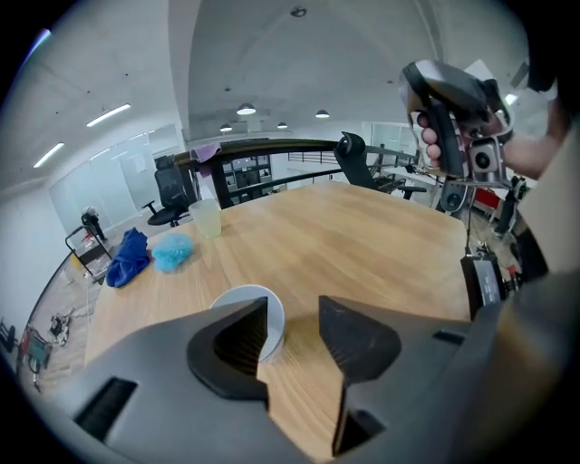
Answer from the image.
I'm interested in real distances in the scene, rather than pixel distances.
From pixel (279, 263) to pixel (246, 192) it is fifty-nine centimetres.
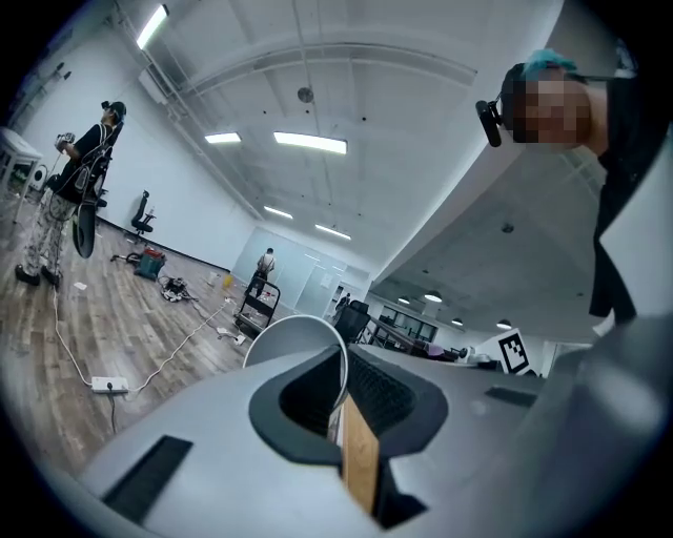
From pixel (310, 213) to pixel (218, 211) it is three hundred thirty-eight centimetres.
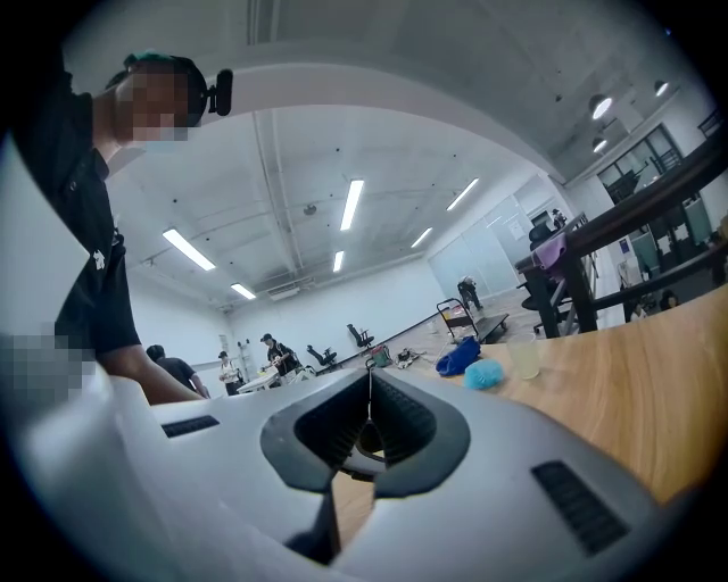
From pixel (430, 309) to pixel (319, 281) it is four hundred forty-six centimetres.
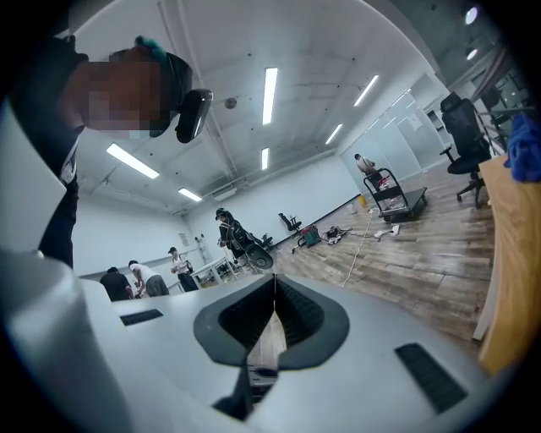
From pixel (172, 139) to pixel (165, 169) it is ninety-six centimetres.
